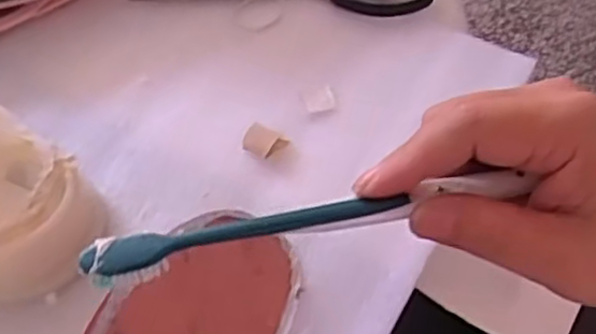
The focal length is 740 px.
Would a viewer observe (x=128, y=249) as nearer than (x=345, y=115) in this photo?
Yes

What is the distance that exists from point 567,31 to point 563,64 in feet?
0.26

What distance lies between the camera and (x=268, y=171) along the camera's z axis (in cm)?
41.6

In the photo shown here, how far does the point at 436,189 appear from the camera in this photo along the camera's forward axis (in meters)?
0.29

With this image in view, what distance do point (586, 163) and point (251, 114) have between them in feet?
0.73

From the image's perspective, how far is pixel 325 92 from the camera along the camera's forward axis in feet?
1.45

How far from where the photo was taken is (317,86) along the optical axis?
1.475 ft

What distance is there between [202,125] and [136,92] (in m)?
0.05

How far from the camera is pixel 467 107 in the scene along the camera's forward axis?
27.0 cm

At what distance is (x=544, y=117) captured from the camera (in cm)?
26.4

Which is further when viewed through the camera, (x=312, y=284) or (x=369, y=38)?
(x=369, y=38)

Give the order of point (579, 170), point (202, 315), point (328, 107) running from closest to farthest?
point (579, 170) < point (202, 315) < point (328, 107)

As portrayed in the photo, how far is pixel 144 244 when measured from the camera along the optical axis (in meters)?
0.27

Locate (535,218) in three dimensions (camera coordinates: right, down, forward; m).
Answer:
(0.089, 0.019, 0.274)

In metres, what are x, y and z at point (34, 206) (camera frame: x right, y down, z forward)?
(-0.127, 0.019, 0.359)

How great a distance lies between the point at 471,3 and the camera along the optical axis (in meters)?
1.48

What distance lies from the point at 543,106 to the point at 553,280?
0.218 feet

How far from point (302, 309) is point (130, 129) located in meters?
0.15

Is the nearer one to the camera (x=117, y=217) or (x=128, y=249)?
(x=128, y=249)

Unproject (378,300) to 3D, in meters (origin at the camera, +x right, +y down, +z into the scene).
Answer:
(0.041, 0.068, 0.372)

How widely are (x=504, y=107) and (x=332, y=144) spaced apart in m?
0.17

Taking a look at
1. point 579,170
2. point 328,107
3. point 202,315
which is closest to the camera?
point 579,170

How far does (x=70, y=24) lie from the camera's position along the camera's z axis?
48.8cm
